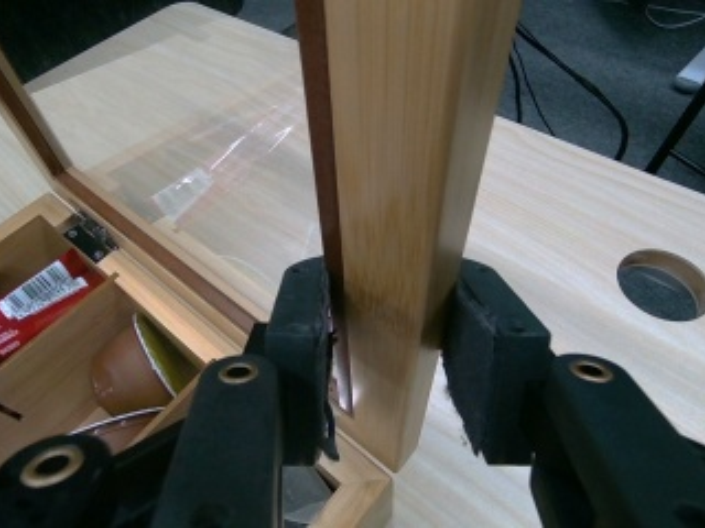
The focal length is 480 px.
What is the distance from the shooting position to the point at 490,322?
0.250 feet

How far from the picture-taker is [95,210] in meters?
0.23

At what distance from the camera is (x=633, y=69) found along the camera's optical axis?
141.4 cm

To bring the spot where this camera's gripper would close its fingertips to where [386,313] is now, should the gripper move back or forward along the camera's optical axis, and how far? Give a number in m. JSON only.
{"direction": "back", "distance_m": 0.026}

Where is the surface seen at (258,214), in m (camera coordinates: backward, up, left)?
(-0.331, 0.034, 0.065)

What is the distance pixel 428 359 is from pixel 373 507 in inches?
3.25

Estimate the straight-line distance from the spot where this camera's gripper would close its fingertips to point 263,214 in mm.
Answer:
233

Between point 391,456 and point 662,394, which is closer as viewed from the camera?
point 391,456

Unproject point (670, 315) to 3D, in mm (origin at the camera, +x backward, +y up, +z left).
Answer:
(-269, -29, -178)

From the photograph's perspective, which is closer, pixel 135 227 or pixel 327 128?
pixel 327 128

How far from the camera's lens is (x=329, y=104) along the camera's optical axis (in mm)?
64

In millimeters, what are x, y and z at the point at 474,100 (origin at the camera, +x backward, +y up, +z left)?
(-58, 20, -15)

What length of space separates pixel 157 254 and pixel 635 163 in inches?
50.71

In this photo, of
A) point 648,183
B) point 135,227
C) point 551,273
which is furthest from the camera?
point 648,183

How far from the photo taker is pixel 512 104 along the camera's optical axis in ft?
4.46

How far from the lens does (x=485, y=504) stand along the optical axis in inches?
8.55

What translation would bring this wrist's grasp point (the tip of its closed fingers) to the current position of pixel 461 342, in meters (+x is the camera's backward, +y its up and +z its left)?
(0.025, -0.008, -0.013)

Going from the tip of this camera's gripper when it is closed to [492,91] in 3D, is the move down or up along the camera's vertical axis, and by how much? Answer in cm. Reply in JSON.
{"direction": "up", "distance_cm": 2.8}

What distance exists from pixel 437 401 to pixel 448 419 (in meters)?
0.01

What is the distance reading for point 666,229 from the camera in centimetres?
30.1

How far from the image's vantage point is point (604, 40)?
4.964 feet

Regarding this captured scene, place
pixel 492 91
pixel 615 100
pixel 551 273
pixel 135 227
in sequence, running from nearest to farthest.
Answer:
pixel 492 91 → pixel 135 227 → pixel 551 273 → pixel 615 100

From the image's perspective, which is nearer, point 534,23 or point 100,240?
point 100,240

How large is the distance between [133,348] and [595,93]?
4.872 ft

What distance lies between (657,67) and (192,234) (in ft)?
5.20

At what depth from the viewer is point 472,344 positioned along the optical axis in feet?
0.27

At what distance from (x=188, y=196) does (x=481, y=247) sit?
0.685 feet
